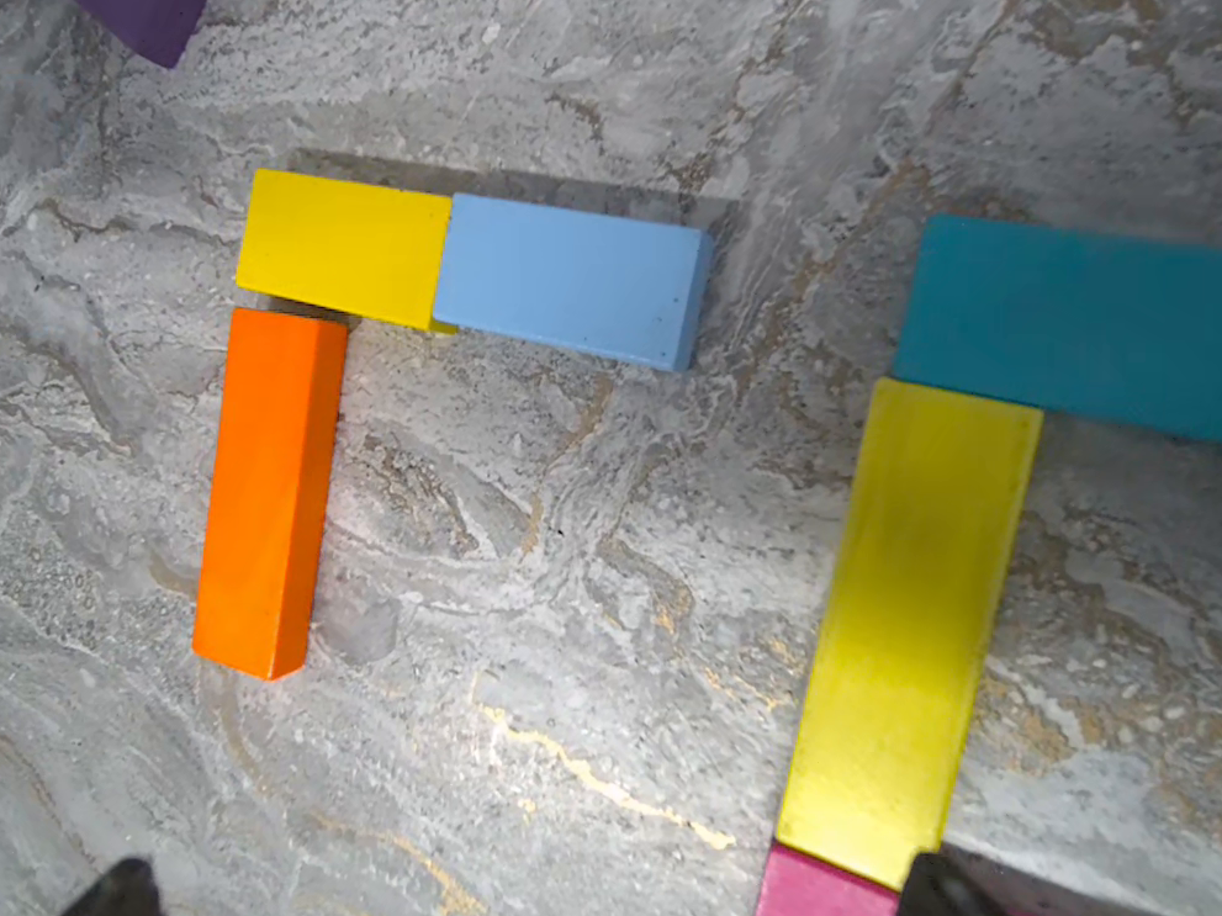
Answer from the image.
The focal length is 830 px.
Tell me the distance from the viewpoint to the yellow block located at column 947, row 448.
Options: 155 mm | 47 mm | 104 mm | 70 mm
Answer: 155 mm
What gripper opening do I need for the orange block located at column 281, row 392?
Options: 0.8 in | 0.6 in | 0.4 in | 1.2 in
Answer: 1.2 in
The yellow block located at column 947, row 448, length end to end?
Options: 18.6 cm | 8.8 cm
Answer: 8.8 cm
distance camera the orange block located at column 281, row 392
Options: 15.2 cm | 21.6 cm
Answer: 21.6 cm
